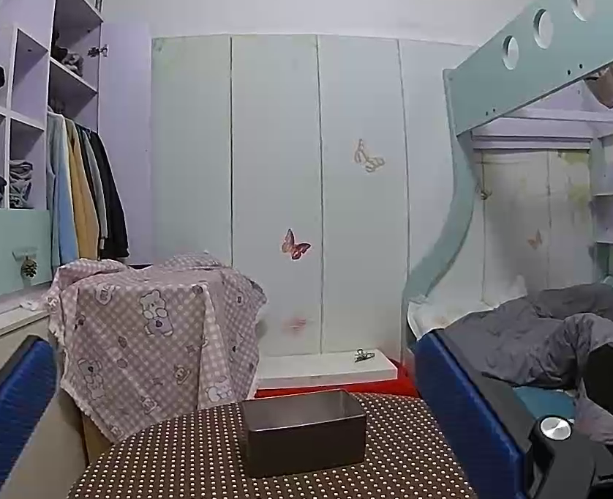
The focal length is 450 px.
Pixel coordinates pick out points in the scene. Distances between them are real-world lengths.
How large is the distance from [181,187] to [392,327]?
1107 millimetres

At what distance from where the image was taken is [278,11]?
1.876m

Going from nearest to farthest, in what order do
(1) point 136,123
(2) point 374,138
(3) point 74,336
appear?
(3) point 74,336, (1) point 136,123, (2) point 374,138

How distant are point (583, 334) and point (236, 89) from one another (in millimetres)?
1628

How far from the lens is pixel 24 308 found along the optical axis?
1.062m

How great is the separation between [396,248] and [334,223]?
29.6cm

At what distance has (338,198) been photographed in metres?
1.936

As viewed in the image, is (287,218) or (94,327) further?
(287,218)

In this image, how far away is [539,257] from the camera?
2.017m

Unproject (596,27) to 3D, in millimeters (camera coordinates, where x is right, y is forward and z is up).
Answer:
(776, 891, 530)

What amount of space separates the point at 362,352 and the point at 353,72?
120.2 centimetres

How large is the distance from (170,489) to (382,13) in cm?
207.3

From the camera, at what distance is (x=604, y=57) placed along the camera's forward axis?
2.921 feet

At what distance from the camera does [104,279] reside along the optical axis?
1.248m

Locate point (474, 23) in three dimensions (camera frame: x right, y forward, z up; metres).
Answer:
(0.876, 1.955, 1.080)

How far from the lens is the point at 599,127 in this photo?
1933 millimetres

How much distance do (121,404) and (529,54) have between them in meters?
1.631

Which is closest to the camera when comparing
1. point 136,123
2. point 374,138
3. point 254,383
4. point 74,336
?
point 74,336

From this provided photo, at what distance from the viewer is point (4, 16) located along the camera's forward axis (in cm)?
120.2

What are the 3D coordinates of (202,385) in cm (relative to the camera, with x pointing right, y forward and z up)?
(-26.4, 114.7, -36.5)

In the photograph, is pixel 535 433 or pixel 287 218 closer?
pixel 535 433

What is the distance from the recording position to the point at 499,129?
6.307ft

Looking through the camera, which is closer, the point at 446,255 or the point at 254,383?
the point at 254,383
